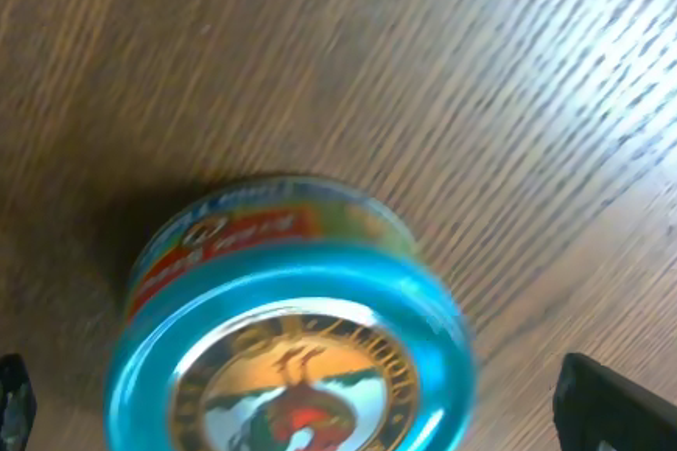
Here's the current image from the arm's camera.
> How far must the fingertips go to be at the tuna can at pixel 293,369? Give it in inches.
The gap is 0.1 inches.
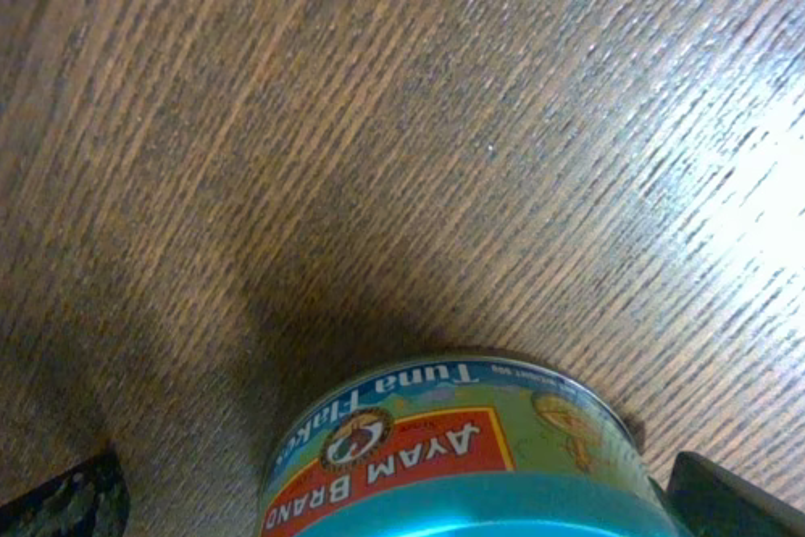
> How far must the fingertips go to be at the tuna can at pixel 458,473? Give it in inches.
The gap is 1.2 inches.
